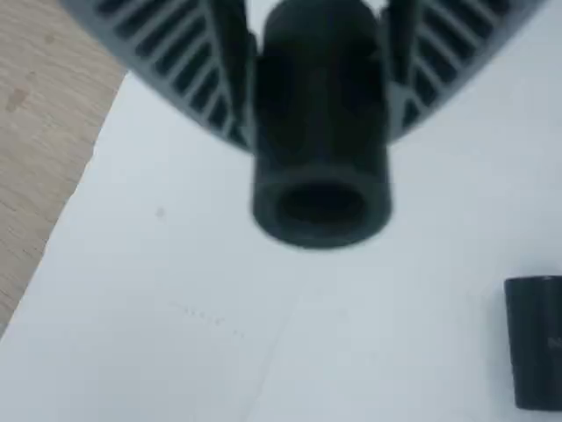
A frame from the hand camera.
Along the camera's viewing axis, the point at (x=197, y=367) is 24 centimeters out.
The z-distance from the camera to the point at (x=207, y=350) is 24 centimeters.
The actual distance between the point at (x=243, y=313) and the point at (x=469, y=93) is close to 21 centimeters.
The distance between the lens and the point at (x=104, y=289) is 23 centimeters.
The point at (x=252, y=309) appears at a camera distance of 25 centimeters.
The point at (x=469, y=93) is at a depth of 27 centimeters.
